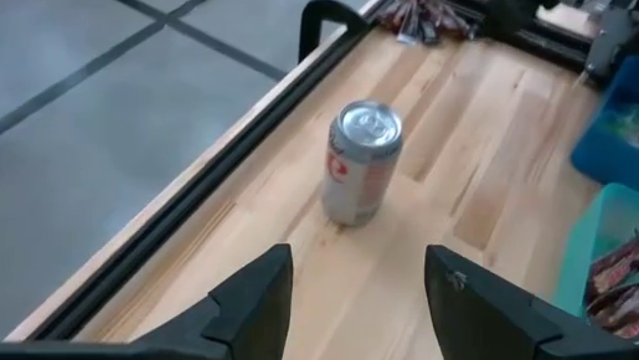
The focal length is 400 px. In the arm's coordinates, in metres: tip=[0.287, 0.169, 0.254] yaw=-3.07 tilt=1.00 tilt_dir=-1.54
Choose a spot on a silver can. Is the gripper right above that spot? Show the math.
Silver can: at (364, 148)
Where the gripper would land: below the picture
Error right in the picture ≈ 0.030 m
Error up in the picture ≈ 0.179 m
Picture right, in the arm's axes = (cos(yaw), sin(yaw)) = (cos(-3.07), sin(-3.07)) = (-0.997, -0.072)
Picture up, in the arm's axes = (-sin(yaw), cos(yaw)) = (0.072, -0.997)
Move = error right × picture right + error up × picture up = 0.030 × (-0.997, -0.072) + 0.179 × (0.072, -0.997) = (-0.017, -0.181) m
Goal = tip + move = (0.287, 0.169) + (-0.017, -0.181) = (0.270, -0.012) m
Length of the move = √((-0.017)² + (-0.181)²) = 0.182 m
Lined up (within 0.02 m)? 0.182 ≥ 0.02, so no
